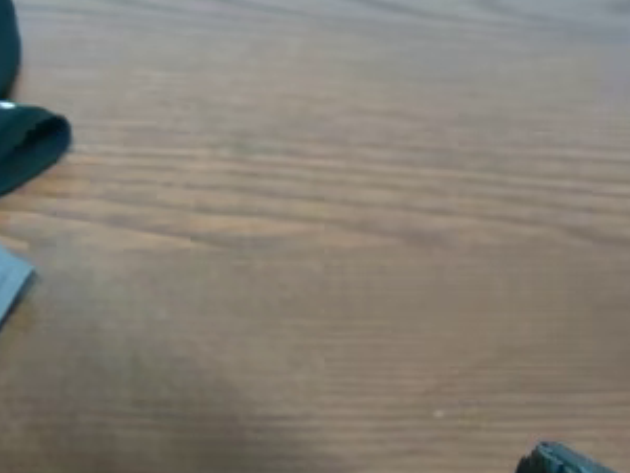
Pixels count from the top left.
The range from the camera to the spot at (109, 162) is 30.9 cm.
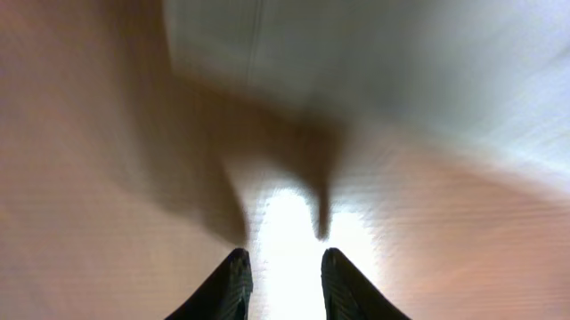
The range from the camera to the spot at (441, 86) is 7.8 cm.
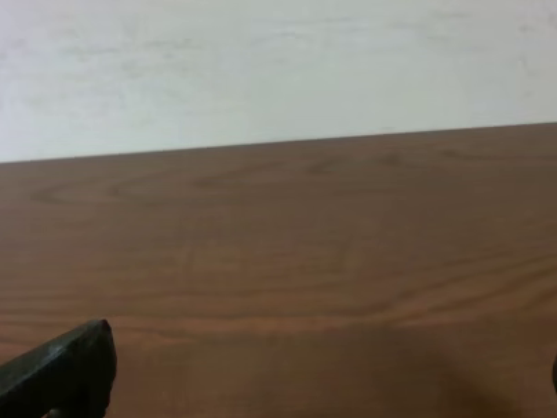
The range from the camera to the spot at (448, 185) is 46.7 cm.
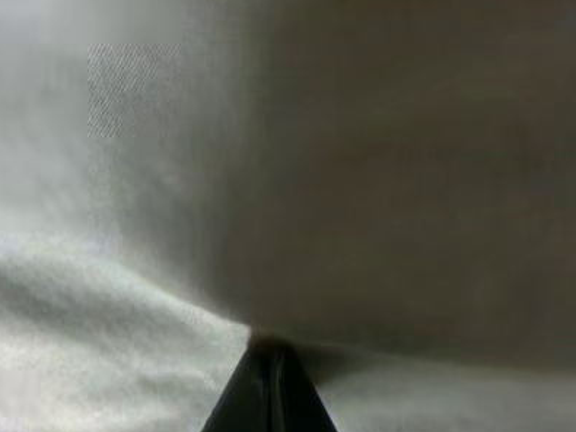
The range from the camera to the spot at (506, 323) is 8.8 cm.
